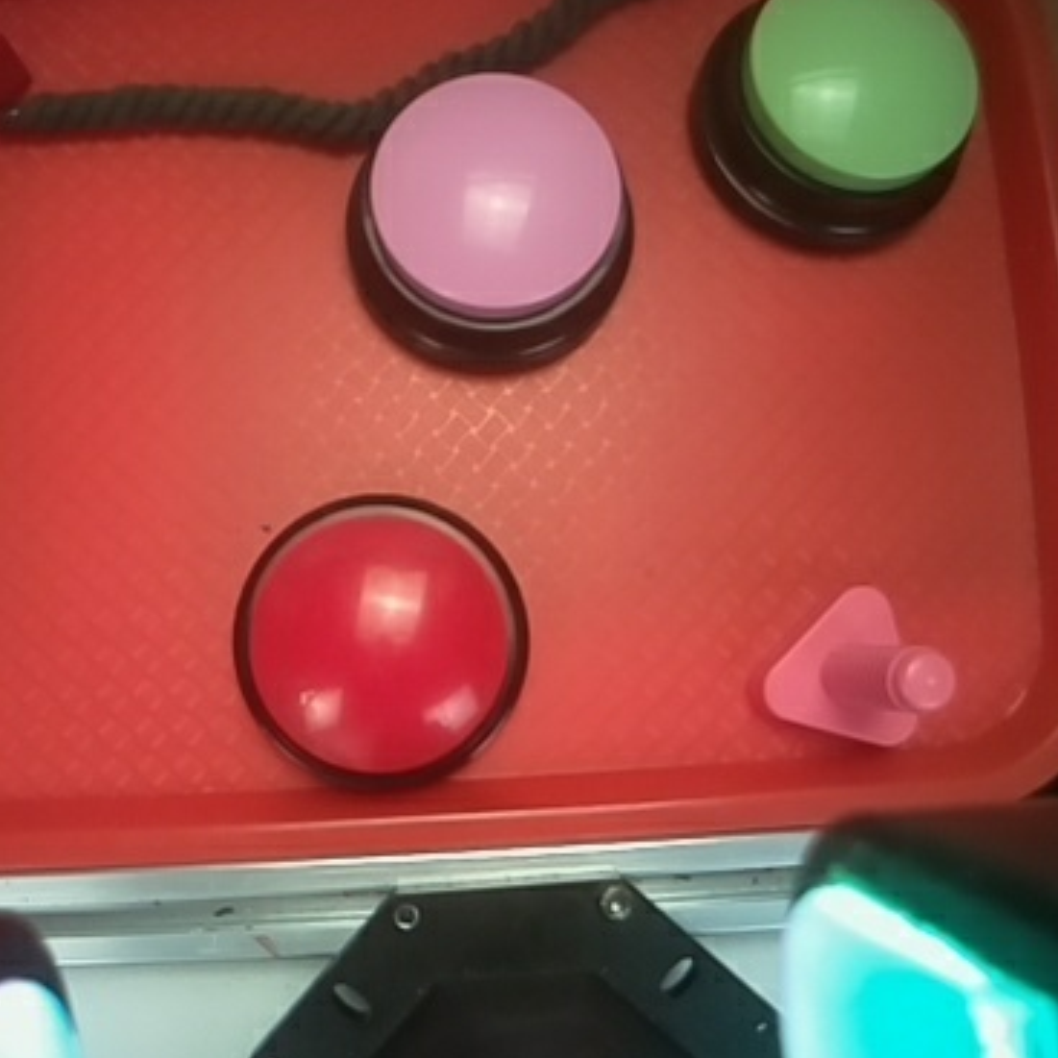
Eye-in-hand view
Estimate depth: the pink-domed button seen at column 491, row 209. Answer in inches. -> 10.1 inches.
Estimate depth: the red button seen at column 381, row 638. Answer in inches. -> 10.0 inches.
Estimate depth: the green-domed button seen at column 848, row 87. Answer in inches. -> 10.5 inches.
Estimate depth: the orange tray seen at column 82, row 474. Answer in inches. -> 11.4 inches.
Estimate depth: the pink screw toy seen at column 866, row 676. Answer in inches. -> 10.4 inches.
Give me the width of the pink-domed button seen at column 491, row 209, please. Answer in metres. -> 0.073 metres.
